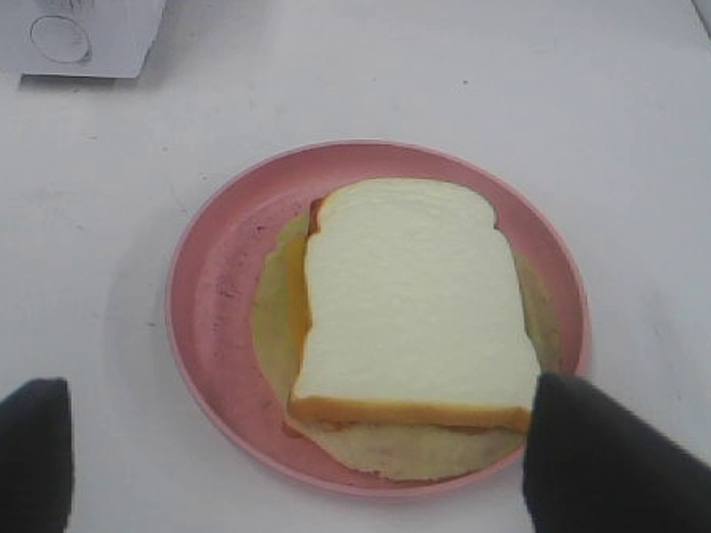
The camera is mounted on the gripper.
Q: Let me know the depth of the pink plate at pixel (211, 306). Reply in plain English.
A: The pink plate at pixel (211, 306) is at a depth of 0.413 metres.
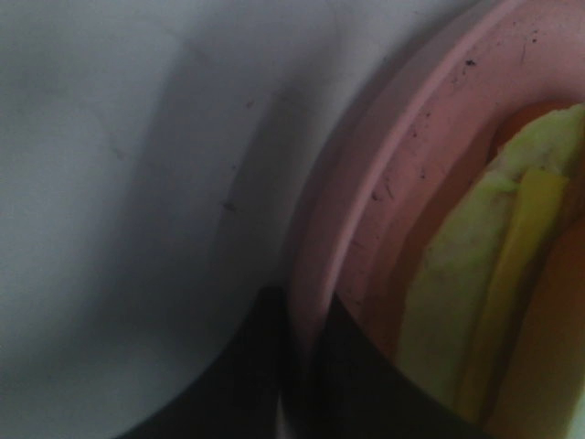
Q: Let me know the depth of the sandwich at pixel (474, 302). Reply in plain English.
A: The sandwich at pixel (474, 302) is at a depth of 0.124 metres.
